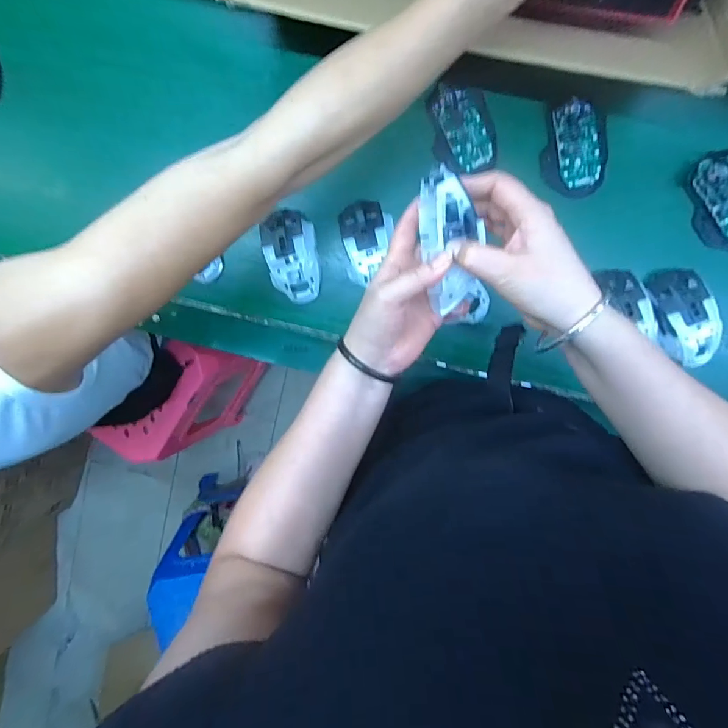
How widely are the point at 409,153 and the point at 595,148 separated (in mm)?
216

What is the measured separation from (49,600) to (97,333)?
1696mm

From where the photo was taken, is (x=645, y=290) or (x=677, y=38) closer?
(x=677, y=38)

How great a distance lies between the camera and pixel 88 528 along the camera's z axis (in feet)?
4.92

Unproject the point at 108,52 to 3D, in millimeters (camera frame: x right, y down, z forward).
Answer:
(-339, -414, 497)

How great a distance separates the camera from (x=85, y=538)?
4.940 ft

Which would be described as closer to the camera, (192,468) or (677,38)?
(677,38)

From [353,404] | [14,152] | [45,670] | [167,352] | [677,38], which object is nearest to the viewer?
[353,404]

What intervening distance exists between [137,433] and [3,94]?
64.2 centimetres

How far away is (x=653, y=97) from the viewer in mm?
460

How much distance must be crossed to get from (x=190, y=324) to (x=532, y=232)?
0.44 m

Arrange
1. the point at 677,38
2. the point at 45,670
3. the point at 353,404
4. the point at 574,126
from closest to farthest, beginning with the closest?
the point at 353,404 < the point at 677,38 < the point at 574,126 < the point at 45,670

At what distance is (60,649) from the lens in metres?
1.59

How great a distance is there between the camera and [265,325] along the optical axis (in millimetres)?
544

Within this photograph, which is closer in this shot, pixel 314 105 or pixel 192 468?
pixel 314 105

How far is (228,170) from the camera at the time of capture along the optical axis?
29.6cm

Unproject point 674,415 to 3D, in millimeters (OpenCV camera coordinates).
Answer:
(200, 31, 286)

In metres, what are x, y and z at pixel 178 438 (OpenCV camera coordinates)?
(-0.413, 0.158, 0.928)

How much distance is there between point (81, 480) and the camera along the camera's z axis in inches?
55.76

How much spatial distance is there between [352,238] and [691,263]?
40.2 cm

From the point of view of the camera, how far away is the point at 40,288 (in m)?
0.30

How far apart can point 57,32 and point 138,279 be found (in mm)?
458

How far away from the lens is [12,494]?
1.12 m
